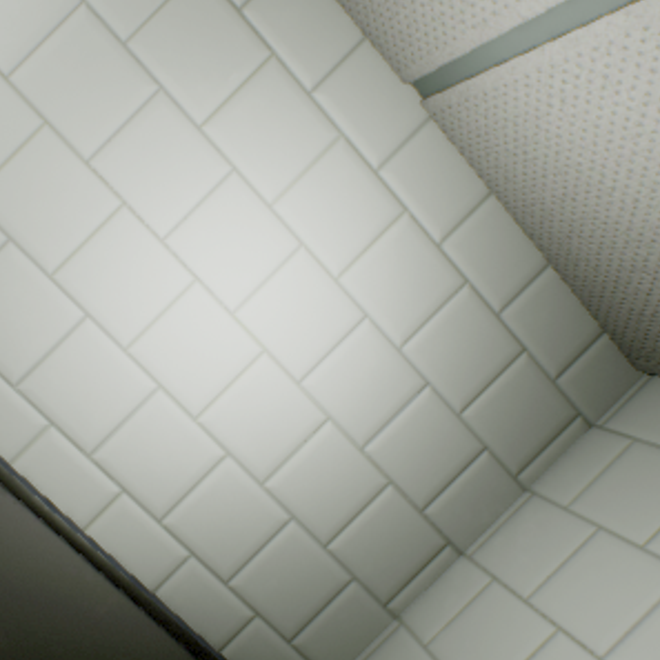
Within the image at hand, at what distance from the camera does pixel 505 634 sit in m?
1.73

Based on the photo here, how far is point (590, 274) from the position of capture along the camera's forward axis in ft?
6.31

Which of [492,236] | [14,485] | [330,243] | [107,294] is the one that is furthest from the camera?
[492,236]

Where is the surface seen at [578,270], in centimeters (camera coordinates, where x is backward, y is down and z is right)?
(-194, -14, 58)

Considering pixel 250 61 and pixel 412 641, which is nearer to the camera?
pixel 250 61

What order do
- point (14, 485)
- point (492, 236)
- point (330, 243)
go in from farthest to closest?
point (492, 236) > point (330, 243) > point (14, 485)

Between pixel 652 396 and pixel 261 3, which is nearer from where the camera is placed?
pixel 261 3

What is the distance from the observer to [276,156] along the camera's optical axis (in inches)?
68.8

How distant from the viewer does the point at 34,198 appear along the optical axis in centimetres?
156

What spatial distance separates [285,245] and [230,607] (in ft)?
3.12

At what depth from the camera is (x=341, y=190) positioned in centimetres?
181

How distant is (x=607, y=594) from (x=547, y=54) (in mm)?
1109

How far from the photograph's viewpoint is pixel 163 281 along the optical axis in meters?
1.68

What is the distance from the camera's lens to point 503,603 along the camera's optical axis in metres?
1.81

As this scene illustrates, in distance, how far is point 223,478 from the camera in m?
1.78

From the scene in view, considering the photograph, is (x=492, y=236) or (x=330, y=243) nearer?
(x=330, y=243)

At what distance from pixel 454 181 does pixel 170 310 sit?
0.79 meters

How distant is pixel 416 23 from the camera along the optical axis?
1.62 m

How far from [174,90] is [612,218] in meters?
1.00

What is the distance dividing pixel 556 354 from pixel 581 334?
0.28 ft

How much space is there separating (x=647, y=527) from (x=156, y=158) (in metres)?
1.39

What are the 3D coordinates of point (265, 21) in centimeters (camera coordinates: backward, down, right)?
(-171, -72, -17)

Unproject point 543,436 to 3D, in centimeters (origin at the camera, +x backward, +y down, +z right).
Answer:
(-208, 30, 55)
